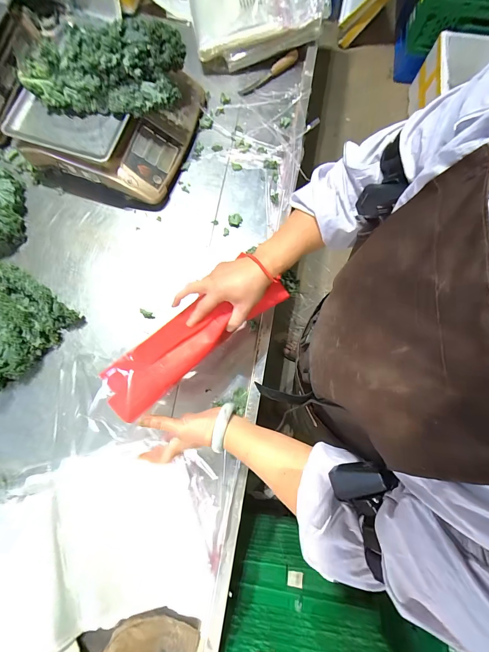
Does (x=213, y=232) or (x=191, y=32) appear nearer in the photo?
(x=213, y=232)

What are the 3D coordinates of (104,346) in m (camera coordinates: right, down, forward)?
(-0.305, 0.044, 0.613)

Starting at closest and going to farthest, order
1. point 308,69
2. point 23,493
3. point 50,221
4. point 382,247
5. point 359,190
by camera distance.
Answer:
1. point 382,247
2. point 359,190
3. point 23,493
4. point 50,221
5. point 308,69

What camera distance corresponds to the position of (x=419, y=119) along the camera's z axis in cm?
29.5

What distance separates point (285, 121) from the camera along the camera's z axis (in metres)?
0.706

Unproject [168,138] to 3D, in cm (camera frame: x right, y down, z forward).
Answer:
(-17.7, -43.9, 66.0)

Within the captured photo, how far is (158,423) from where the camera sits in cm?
39.8

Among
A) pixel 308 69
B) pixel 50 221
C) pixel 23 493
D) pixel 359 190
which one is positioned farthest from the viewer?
pixel 308 69

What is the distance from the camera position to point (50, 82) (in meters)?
0.579

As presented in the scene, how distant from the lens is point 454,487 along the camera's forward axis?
0.175 metres

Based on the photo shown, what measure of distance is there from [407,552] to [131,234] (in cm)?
71.7

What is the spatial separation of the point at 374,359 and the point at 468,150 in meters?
0.175

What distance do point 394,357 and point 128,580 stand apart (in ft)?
2.107

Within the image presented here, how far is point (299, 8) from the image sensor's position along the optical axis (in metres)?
0.668

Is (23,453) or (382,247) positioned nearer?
(382,247)

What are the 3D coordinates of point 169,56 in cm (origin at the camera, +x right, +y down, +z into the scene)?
(-15.5, -55.4, 58.0)

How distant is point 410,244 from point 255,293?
216 millimetres

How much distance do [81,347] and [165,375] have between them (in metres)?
0.287

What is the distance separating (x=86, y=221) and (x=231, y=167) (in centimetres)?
37.2

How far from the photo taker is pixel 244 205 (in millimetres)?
681

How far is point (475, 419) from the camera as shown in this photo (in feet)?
0.570

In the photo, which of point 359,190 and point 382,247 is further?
point 359,190

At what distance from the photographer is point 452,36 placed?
1161mm
